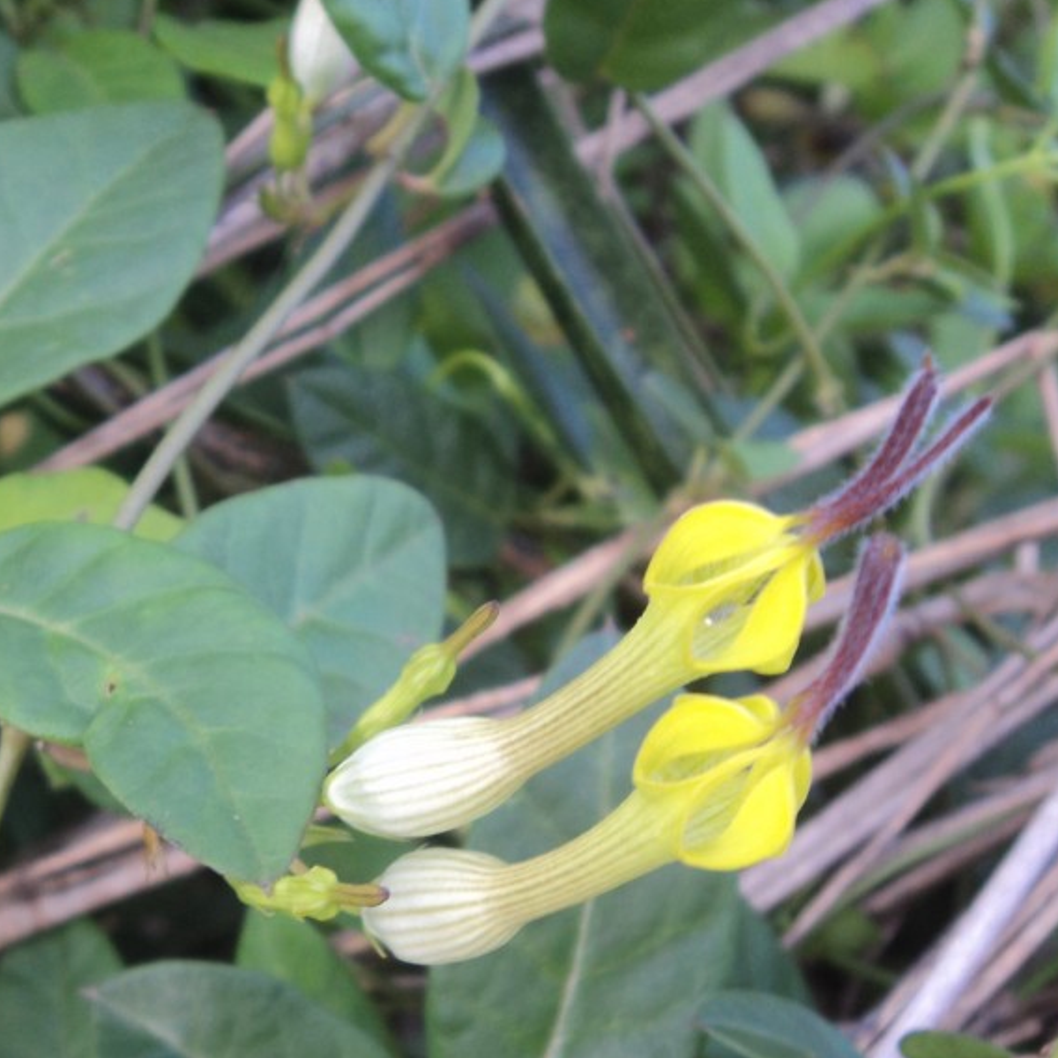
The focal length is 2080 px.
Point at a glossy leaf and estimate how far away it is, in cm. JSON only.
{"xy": [570, 1003], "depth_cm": 19.8}
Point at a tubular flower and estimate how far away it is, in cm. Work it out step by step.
Position in the image: (667, 649)
Edge pixels: (362, 827), (988, 408)
Size in pixels = sqrt((988 - 362)^2 + (827 - 408)^2) = 753 px
Actual size ≈ 5.9 cm
Depth = focal length * actual size / size in pixels = 2080 * 5.9 / 753 = 16.3 cm
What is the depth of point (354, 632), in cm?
19.7
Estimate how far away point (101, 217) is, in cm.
21.4
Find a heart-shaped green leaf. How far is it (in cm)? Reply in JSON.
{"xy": [142, 682], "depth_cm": 16.2}
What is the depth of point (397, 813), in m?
0.163
